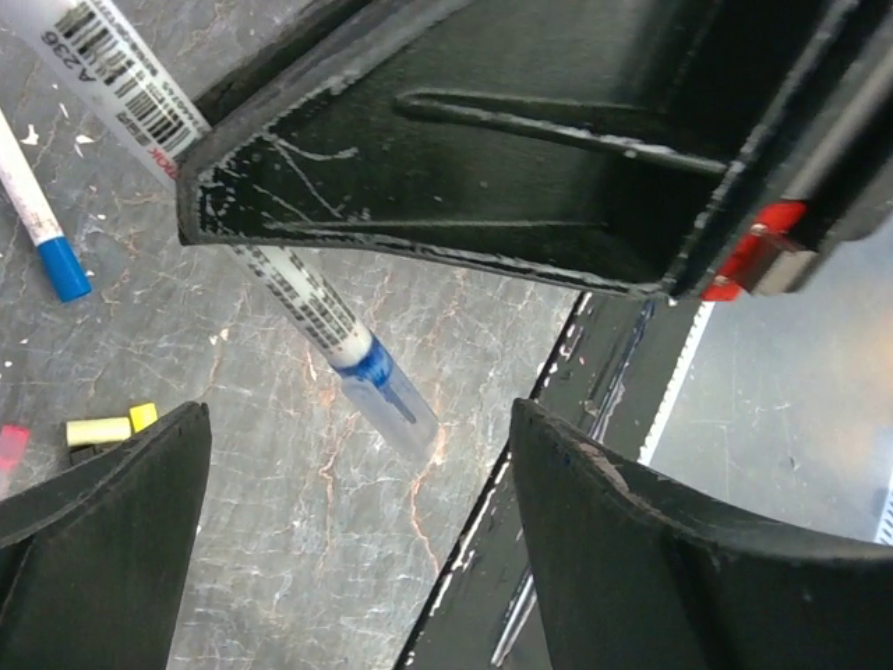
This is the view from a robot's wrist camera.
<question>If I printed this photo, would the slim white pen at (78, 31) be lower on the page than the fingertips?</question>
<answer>no</answer>
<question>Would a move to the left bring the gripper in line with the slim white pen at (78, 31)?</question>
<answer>yes</answer>
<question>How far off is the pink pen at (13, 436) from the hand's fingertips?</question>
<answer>about 8.9in</answer>
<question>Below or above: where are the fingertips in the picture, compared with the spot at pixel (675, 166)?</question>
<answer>below</answer>
